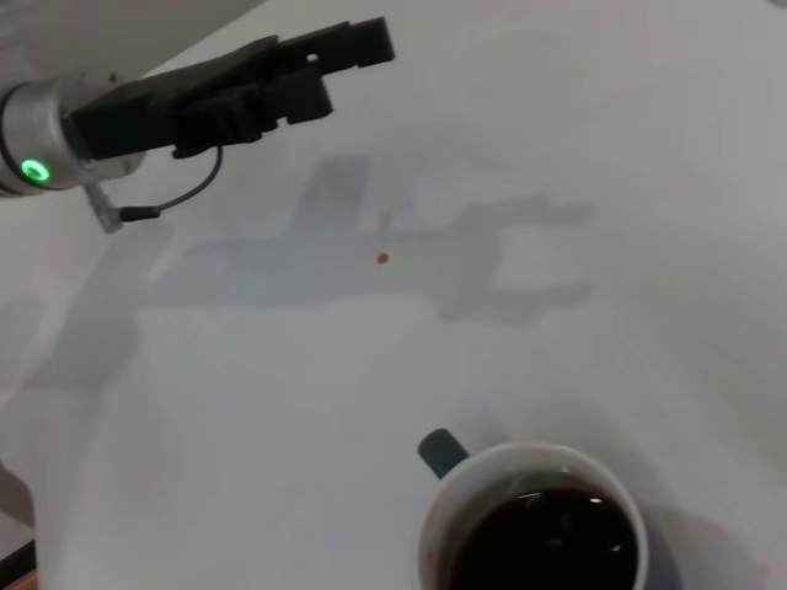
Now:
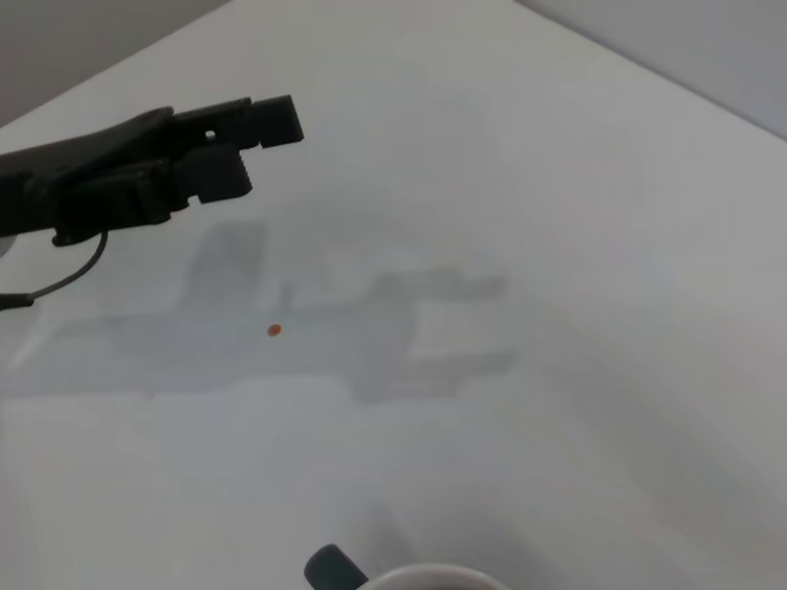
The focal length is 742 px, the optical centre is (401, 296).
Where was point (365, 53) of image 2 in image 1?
out of view
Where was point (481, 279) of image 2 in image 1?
[567, 209]
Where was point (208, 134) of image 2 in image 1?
[309, 58]
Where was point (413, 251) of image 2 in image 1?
[504, 182]
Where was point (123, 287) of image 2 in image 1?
[240, 215]
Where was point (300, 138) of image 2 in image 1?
[392, 57]
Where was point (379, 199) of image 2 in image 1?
[474, 134]
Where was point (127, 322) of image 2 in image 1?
[242, 246]
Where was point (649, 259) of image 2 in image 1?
[740, 190]
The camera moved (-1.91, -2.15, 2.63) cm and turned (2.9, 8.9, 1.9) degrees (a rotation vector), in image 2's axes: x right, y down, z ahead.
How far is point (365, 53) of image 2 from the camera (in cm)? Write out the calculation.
Same point in image 1: out of view, so can't triangulate
Depth: about 62.4 cm
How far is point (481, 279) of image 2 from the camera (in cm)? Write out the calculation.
Same point in image 1: (567, 209)
Lens distortion: small
Without the rotation = (567, 209) rotated by (-2.9, -8.9, -1.9) degrees = (446, 245)
Shift in x = 446 - 481 = -35 px
Pixels from centre = 446 - 401 = 45 px
Depth = (focal length * move right - pixels from centre * move ahead) / shift = (742 * (-1.91) - 45 * 2.63) / (-35) = (-1417.22 - 118.35) / (-35) = -1535.57 / (-35) = 43.9 cm
